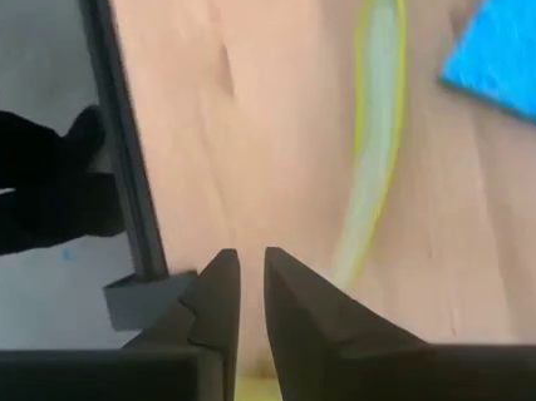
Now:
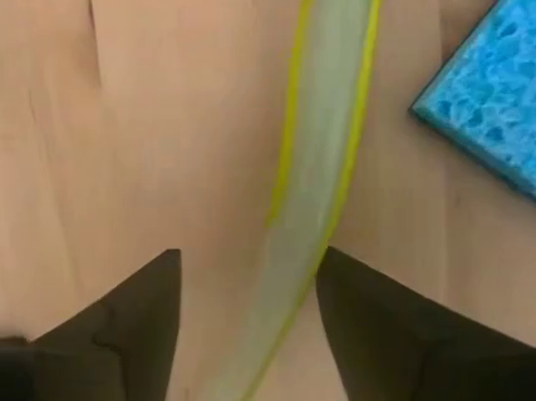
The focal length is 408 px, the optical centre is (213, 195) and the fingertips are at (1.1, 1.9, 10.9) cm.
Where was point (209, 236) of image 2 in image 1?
[310, 187]
